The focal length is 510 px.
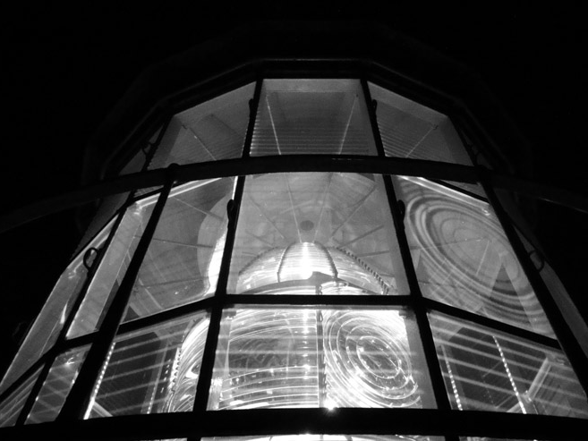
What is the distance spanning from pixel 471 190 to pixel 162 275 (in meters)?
2.12

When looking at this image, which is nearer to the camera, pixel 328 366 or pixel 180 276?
pixel 328 366

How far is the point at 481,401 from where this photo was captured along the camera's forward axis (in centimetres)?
220

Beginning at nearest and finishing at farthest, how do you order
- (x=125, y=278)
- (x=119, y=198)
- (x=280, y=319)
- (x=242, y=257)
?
(x=125, y=278) → (x=280, y=319) → (x=242, y=257) → (x=119, y=198)

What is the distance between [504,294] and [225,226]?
5.68 ft

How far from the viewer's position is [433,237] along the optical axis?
312 centimetres

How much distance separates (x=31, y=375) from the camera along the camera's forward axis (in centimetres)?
257

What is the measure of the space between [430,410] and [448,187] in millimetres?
2288

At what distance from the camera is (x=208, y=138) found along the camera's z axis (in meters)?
4.26

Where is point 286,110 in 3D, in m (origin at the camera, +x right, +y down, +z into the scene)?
(-0.06, -0.94, 4.32)

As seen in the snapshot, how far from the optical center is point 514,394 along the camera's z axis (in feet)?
7.73

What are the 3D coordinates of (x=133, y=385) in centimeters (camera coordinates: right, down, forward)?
(-75, 77, 239)

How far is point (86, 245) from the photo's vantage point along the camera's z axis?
3587 millimetres

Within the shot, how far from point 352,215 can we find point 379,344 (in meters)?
1.43

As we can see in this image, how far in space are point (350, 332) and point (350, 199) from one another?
159cm

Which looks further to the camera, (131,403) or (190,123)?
(190,123)

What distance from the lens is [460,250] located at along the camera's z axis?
315cm

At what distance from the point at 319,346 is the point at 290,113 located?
8.50 ft

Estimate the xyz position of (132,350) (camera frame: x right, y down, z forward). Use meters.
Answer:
(-0.76, 0.61, 2.39)

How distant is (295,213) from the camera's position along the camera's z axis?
3647 millimetres

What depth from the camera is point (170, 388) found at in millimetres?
2310

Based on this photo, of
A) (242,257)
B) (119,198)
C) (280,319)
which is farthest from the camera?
(119,198)

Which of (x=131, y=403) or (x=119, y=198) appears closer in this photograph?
(x=131, y=403)
